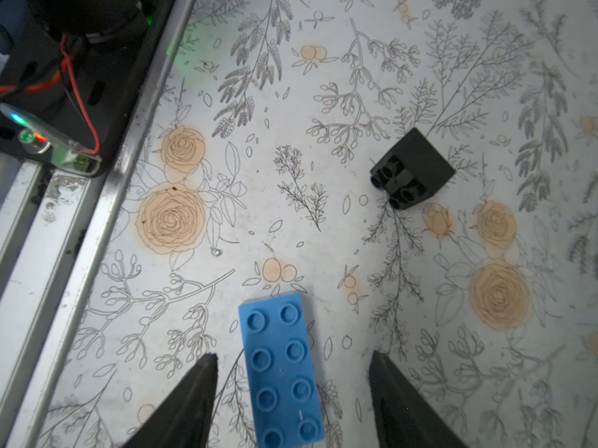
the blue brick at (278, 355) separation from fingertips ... 3.0 centimetres
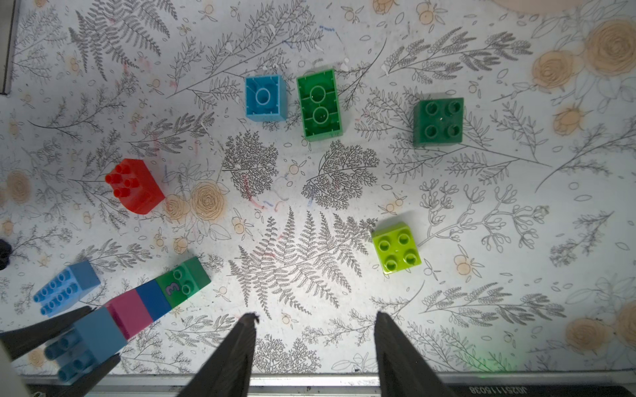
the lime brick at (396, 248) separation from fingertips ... 11.3 centimetres
